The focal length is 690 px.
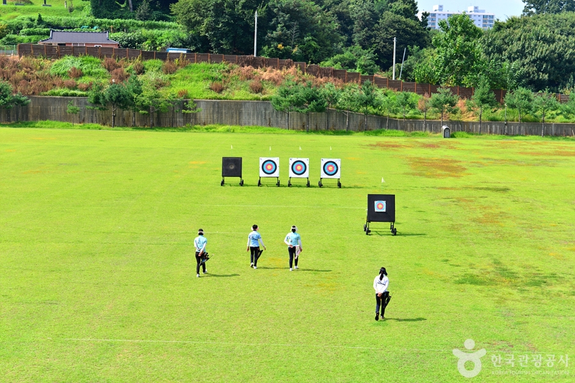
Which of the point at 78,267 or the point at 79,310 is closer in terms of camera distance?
the point at 79,310

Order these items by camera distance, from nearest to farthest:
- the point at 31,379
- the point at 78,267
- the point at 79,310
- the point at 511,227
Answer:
1. the point at 31,379
2. the point at 79,310
3. the point at 78,267
4. the point at 511,227

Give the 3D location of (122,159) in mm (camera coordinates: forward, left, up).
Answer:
(66375, 15825, 3053)

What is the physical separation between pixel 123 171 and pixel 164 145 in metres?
20.3

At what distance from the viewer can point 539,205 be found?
4828 cm

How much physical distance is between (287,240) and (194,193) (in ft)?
68.8

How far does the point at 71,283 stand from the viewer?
28078mm

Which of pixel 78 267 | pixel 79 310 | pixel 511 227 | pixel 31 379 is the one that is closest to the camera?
pixel 31 379

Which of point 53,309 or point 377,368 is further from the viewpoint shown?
point 53,309

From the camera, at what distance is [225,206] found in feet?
149

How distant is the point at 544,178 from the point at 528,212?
671 inches

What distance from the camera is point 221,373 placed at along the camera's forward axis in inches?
787

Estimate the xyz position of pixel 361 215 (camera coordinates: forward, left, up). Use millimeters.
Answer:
(43062, -4591, -1524)

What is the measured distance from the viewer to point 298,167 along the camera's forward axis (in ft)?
178

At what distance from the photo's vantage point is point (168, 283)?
92.8 ft

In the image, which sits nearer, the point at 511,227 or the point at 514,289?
the point at 514,289

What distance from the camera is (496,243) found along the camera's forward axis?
121 ft

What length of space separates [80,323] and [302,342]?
7644mm

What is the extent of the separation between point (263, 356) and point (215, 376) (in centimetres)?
194

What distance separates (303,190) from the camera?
52.3m

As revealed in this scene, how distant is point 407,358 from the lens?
21219 mm

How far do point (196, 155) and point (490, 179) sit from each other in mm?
29354

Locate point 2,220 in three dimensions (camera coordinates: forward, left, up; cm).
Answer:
(3966, 1637, -165)
